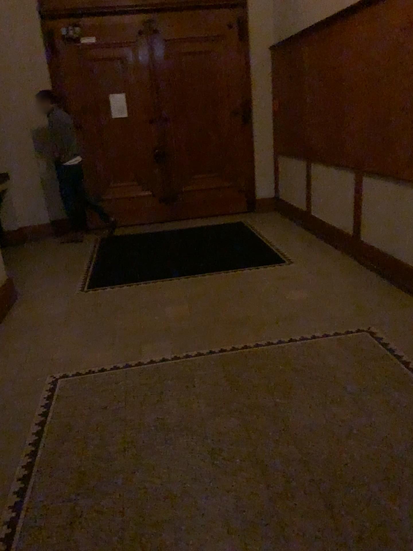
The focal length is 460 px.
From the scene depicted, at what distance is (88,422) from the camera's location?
241 cm

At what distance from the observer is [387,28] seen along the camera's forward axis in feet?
11.4

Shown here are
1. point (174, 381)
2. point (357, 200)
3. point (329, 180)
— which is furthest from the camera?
point (329, 180)

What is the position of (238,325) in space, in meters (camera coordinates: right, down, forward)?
(0.24, 0.41, 3.36)

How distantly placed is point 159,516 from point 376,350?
5.53 ft

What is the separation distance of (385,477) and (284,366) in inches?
37.8

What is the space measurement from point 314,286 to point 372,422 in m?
1.81

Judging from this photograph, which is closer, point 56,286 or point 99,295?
point 99,295

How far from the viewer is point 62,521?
1.83m

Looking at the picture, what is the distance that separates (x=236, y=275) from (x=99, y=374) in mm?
1857

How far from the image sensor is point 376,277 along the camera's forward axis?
158 inches

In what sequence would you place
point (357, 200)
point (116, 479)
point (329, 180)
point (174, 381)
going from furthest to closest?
point (329, 180) > point (357, 200) > point (174, 381) > point (116, 479)

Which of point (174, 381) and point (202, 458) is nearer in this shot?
point (202, 458)

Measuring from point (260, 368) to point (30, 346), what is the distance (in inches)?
66.4

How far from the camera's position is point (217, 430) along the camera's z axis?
2262 millimetres

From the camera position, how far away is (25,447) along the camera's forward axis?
225 centimetres

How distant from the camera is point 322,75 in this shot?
4.65 metres

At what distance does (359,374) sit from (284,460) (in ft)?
2.72

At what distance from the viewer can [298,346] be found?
2980mm

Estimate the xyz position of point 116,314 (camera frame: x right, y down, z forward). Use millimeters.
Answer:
(-732, 366, 3727)

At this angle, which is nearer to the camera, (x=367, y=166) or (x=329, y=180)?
(x=367, y=166)

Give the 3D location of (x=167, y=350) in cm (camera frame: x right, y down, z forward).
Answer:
(-26, 55, 309)

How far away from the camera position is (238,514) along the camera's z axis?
1784 mm
